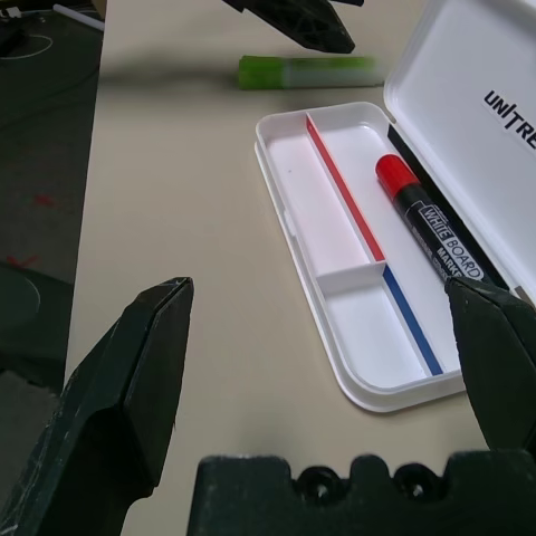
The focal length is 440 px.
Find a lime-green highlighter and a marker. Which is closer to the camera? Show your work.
Lime-green highlighter: at (259, 72), depth ≈ 32.5 cm
Marker: at (452, 259), depth ≈ 20.4 cm
Depths: 20.4 < 32.5
Closer: marker
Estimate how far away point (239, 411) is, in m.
0.174
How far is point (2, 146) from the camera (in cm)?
136.9
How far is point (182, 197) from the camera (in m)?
0.254
